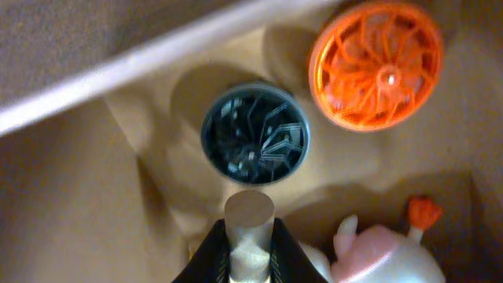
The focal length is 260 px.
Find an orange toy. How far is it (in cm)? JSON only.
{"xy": [378, 55], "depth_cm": 9.5}
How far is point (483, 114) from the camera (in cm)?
12.3
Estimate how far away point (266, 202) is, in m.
0.08
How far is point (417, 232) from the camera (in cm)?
14.7
